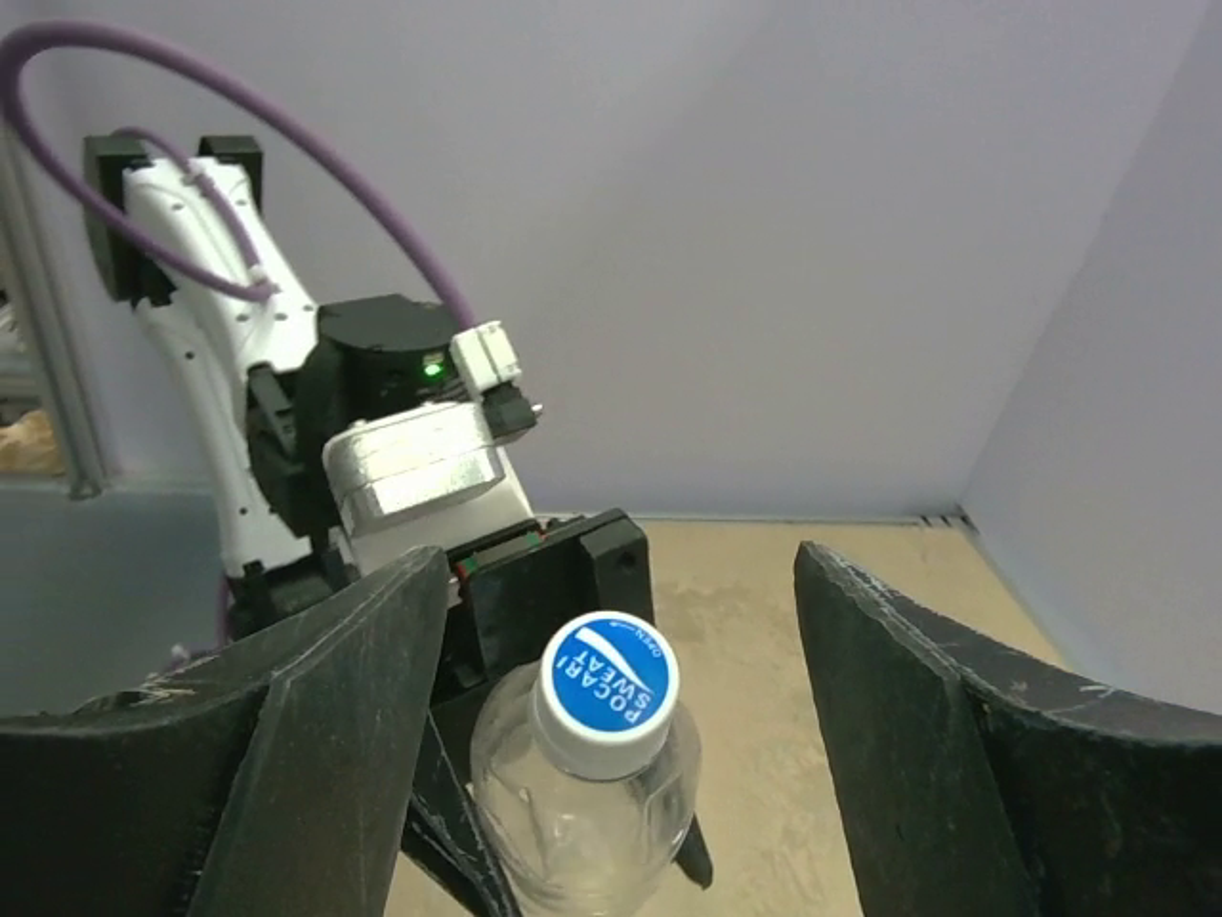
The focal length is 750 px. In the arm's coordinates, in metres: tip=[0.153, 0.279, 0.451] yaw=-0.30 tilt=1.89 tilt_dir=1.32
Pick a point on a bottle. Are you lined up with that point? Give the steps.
Bottle: at (583, 740)
Spot straight below the gripper: (607, 624)
Offset right in the image ≈ -0.003 m
Offset up in the image ≈ -0.021 m
Image right, in the arm's axes = (cos(yaw), sin(yaw)) = (cos(-0.30), sin(-0.30)) = (0.955, -0.296)
Image up, in the arm's axes = (-sin(yaw), cos(yaw)) = (0.296, 0.955)
Move = offset right × image right + offset up × image up = -0.003 × (0.955, -0.296) + (-0.021) × (0.296, 0.955) = (-0.009, -0.019) m
New position = tip + move = (0.153, 0.279) + (-0.009, -0.019) = (0.144, 0.260) m
Distance to move = √((-0.009)² + (-0.019)²) = 0.021 m
Lined up (within 0.02 m)? 0.021 ≥ 0.02, so no
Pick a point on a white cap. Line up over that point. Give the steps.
White cap: at (604, 698)
Spot straight below the gripper: (607, 624)
Offset right in the image ≈ 0.000 m
Offset up in the image ≈ -0.015 m
Image right, in the arm's axes = (cos(yaw), sin(yaw)) = (cos(-0.30), sin(-0.30)) = (0.955, -0.296)
Image up, in the arm's axes = (-sin(yaw), cos(yaw)) = (0.296, 0.955)
Move = offset right × image right + offset up × image up = 0.000 × (0.955, -0.296) + (-0.015) × (0.296, 0.955) = (-0.004, -0.014) m
New position = tip + move = (0.153, 0.279) + (-0.004, -0.014) = (0.149, 0.265) m
Distance to move = √((-0.004)² + (-0.014)²) = 0.015 m
Lined up to begin with (within 0.02 m)? 0.015 < 0.02, so yes
